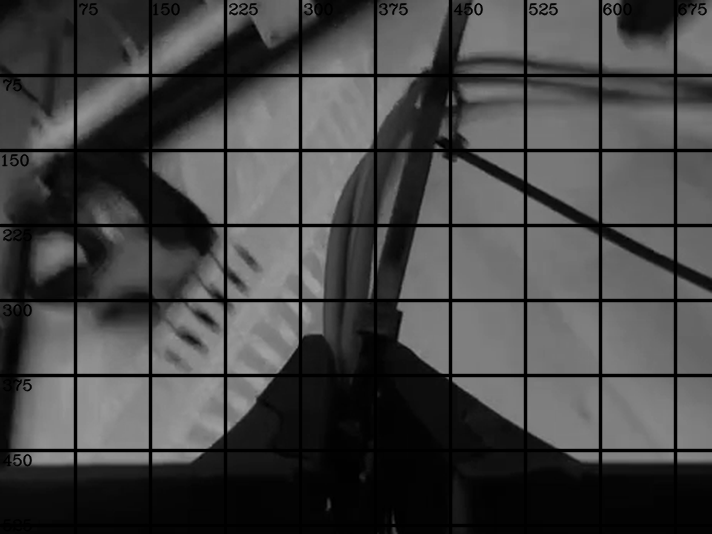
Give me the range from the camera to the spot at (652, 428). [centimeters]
19 centimetres from the camera.
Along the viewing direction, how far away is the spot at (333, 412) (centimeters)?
8 centimetres, roughly.
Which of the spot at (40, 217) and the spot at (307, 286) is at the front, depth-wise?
The spot at (307, 286) is closer to the camera.
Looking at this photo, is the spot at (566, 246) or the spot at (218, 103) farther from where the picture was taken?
The spot at (218, 103) is more distant.
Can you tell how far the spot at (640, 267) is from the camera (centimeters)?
23 centimetres, roughly.
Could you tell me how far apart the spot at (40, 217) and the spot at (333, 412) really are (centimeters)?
roughly 42 centimetres
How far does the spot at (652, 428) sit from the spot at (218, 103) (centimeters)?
My estimate is 39 centimetres.
